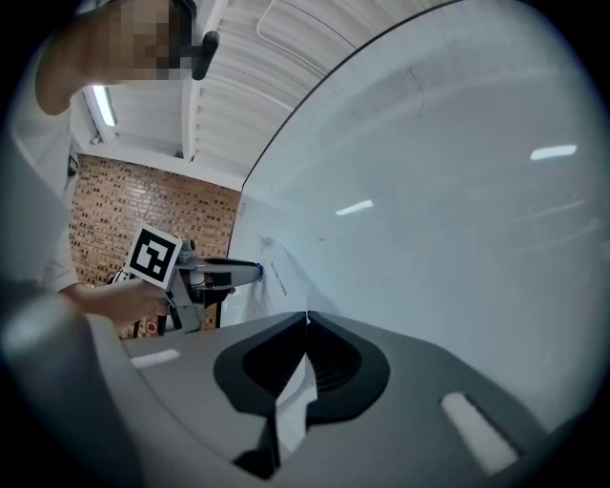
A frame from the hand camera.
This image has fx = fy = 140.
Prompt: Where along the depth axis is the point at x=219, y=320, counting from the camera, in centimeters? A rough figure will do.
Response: 52 centimeters

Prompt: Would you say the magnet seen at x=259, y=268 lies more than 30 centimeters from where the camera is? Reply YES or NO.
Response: NO

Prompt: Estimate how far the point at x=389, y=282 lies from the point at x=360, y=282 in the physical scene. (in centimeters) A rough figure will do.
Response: 2 centimeters

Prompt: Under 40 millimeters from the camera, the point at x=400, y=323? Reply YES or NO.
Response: NO

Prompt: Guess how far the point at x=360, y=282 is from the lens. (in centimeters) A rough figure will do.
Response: 10 centimeters

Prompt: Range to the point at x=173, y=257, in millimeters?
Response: 137 millimeters

